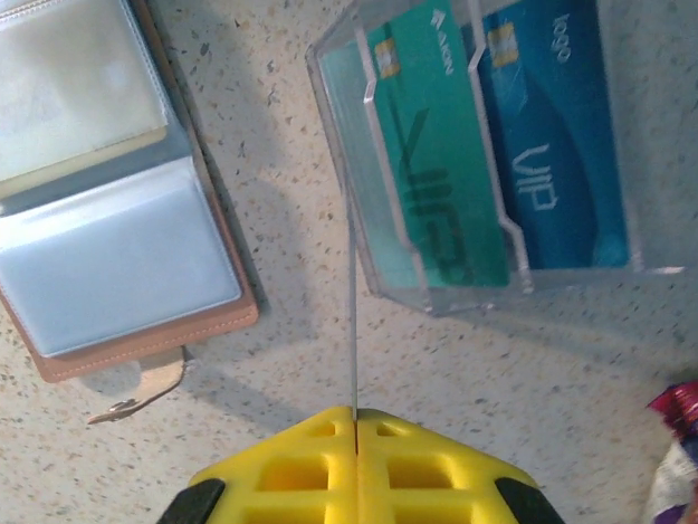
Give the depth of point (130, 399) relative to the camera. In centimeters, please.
20.4 centimeters.
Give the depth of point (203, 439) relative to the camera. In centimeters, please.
21.1 centimeters.
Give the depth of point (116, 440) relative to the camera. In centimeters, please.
21.1 centimeters.
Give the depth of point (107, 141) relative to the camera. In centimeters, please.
16.8 centimeters.
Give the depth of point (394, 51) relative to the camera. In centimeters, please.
14.4 centimeters.
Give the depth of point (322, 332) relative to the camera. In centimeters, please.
19.9 centimeters.
